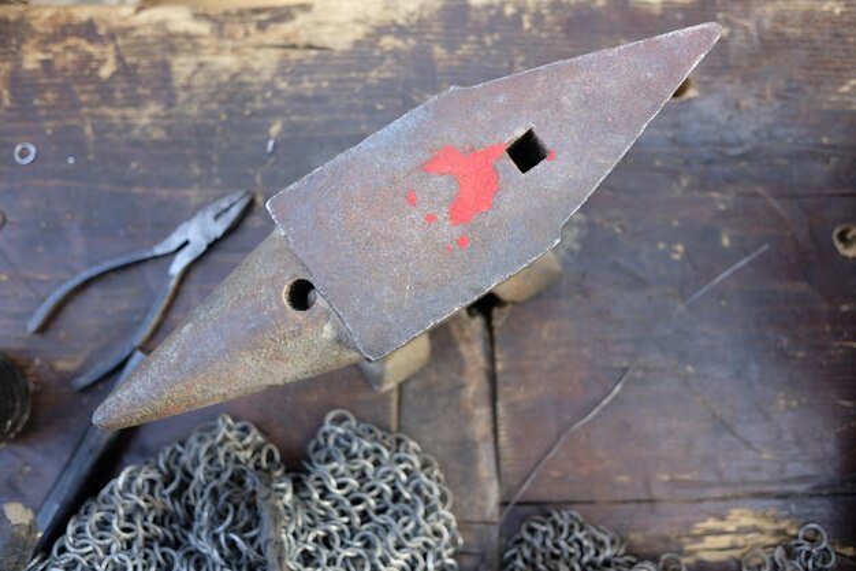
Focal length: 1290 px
<question>Among the dark metal tool at x=412, y=226 and the pliers, which one is larger lengthwise?</question>
<answer>the dark metal tool</answer>
<question>Looking at the dark metal tool at x=412, y=226, how wide is it (inches)? Write numbers in words.</question>
<answer>four inches</answer>
<question>how long is the thing, the anvil pointed tip at x=233, y=345
Measure in inches. Write numbers in words.</question>
<answer>five inches</answer>
<question>the depth at the anvil pointed tip at x=233, y=345 (inches)? Write numbers in words.</question>
<answer>twenty-seven inches</answer>
<question>Tell me how far it is between the pliers at x=183, y=256 and the anvil pointed tip at x=233, y=345. Measure in inches. Write numbers in words.</question>
<answer>six inches</answer>
